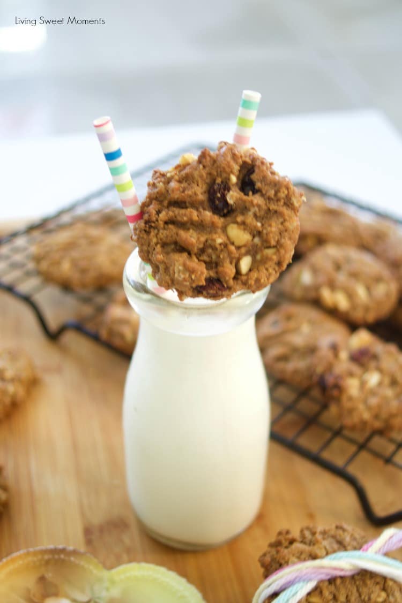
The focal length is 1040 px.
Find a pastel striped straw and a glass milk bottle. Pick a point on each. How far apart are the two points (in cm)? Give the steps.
Pastel striped straw: at (118, 169), depth ~ 41.9 cm
Glass milk bottle: at (193, 414), depth ~ 48.8 cm
Offset across the image ~ 11.1 cm
Depth offset = 48.8 - 41.9 = 6.9 cm
Straight-line distance = sqrt(offset across the image**2 + depth offset**2) = sqrt(11.1**2 + 6.9**2) = 13.1 cm
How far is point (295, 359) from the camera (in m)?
0.628
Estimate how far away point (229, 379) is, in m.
0.483
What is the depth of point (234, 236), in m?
0.413
